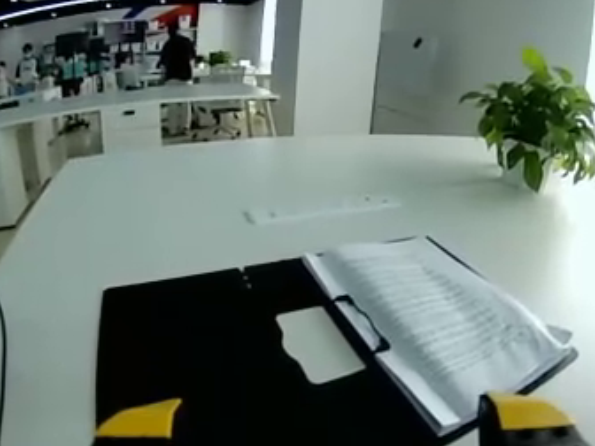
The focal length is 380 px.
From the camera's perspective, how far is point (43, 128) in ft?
8.75

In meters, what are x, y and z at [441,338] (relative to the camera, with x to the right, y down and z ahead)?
(0.148, 0.120, 0.352)

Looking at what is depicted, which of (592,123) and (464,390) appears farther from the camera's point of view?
(592,123)

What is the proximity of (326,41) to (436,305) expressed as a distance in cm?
280.9

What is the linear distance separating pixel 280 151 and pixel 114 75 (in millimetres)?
2705

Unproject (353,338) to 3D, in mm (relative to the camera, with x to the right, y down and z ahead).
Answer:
(56, 118, 365)

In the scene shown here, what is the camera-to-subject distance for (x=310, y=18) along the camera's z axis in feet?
8.58

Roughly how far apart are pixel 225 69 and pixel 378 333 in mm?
4903

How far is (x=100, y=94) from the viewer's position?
275.0 centimetres

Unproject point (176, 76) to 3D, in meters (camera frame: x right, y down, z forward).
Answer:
(-1.533, -1.808, 4.227)

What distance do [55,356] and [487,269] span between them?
57.3cm

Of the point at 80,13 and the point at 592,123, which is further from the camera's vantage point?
the point at 80,13

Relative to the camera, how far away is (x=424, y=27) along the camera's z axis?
3.15 metres

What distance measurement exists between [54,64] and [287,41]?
402.7 centimetres

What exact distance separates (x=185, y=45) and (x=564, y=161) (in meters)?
4.43

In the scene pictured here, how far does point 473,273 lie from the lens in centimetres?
47.4

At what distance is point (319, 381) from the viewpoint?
1.037ft

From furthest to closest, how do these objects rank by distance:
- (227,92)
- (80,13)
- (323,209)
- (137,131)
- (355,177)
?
(80,13) → (227,92) → (137,131) → (355,177) → (323,209)

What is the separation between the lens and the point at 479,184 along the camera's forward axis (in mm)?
869

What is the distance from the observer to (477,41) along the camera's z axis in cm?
261.8

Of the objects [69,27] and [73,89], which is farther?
[69,27]

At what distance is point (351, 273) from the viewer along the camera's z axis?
0.46 m

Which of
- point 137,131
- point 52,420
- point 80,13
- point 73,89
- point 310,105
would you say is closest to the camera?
point 52,420
